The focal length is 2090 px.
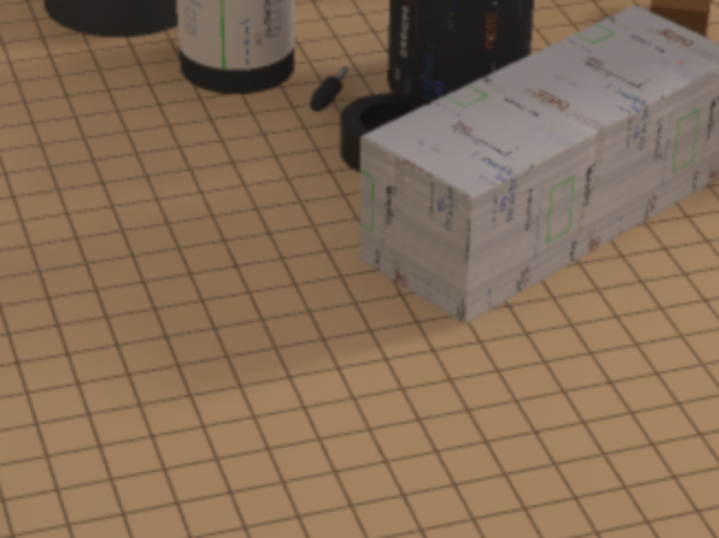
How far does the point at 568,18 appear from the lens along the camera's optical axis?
1.168 meters

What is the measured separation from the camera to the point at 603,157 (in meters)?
0.949

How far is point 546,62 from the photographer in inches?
38.86

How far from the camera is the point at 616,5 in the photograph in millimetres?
1181

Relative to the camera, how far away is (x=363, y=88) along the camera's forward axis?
1.100 metres

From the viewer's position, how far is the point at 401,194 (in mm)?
926

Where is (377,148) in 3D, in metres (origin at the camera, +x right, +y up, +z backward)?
(0.008, 0.053, -0.926)

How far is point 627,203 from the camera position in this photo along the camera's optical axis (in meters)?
0.981

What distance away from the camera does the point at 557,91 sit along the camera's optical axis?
965 mm

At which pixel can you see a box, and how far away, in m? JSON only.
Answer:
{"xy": [546, 161], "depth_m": 0.918}
